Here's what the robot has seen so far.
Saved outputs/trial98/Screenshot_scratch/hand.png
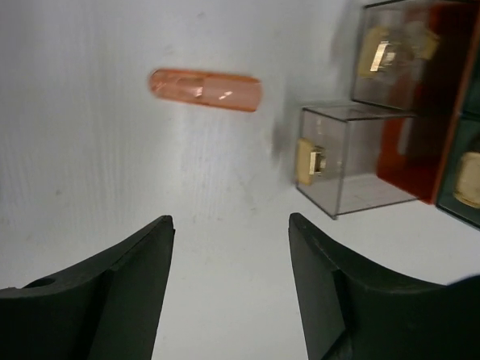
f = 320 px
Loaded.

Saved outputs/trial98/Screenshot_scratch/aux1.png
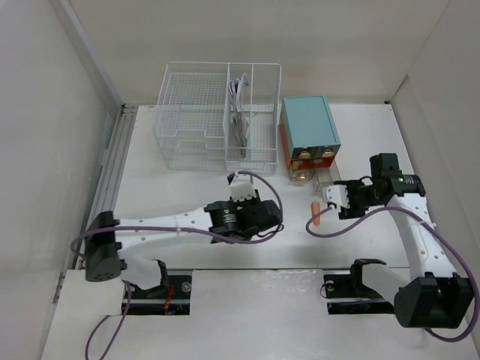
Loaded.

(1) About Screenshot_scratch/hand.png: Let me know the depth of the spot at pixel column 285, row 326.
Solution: About 380 millimeters from the camera.
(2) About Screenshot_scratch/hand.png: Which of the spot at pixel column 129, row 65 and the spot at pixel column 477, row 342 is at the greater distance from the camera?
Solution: My answer is the spot at pixel column 129, row 65.
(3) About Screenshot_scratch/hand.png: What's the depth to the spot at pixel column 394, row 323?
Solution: Maybe 49 millimeters.
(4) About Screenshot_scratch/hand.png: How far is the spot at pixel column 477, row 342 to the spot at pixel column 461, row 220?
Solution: That's roughly 265 millimeters.
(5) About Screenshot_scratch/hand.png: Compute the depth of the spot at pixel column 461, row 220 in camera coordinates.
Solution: I'd say 251 millimeters.
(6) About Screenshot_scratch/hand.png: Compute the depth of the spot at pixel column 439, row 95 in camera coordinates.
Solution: 272 millimeters from the camera.
